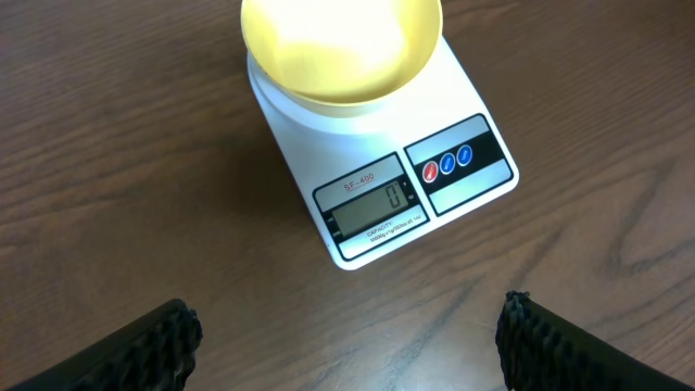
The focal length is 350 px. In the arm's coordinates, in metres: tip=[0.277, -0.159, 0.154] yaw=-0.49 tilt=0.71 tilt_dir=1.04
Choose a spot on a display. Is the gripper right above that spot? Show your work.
Display: at (369, 206)
Where the gripper would land: (339, 300)
Error right in the picture ≈ 0.019 m
Error up in the picture ≈ 0.064 m
Picture right, in the arm's axes = (cos(yaw), sin(yaw)) = (cos(-0.49), sin(-0.49)) = (0.882, -0.471)
Picture up, in the arm's axes = (-sin(yaw), cos(yaw)) = (0.471, 0.882)
Move = error right × picture right + error up × picture up = 0.019 × (0.882, -0.471) + 0.064 × (0.471, 0.882) = (0.047, 0.047) m
New position = tip + move = (0.277, -0.159) + (0.047, 0.047) = (0.324, -0.112) m
Length of the move = √(0.047² + 0.047²) = 0.066 m
Lined up (within 0.02 m)? 0.066 ≥ 0.02, so no
